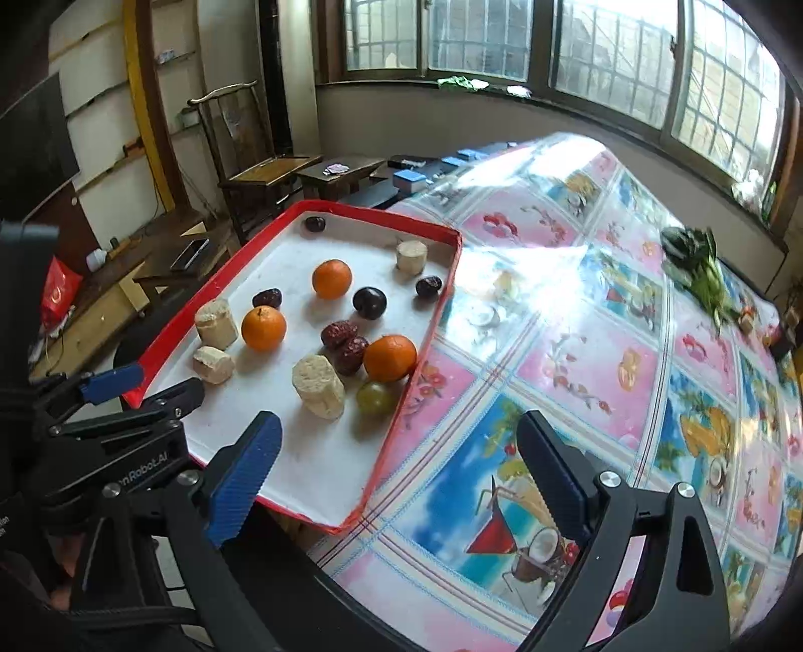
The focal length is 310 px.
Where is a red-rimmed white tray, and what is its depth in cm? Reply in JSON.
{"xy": [321, 478], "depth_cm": 17.2}
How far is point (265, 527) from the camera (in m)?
0.152
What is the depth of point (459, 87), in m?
1.059
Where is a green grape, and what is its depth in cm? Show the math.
Location: (377, 399)
Edge pixels: (376, 382), (376, 416)
Size in the image = 416 − 382 = 34 px
Actual size ≈ 2.2 cm
Depth = focal length × actual size ÷ size in the image = 310 × 2.2 ÷ 34 = 20.1 cm
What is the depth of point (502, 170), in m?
0.400
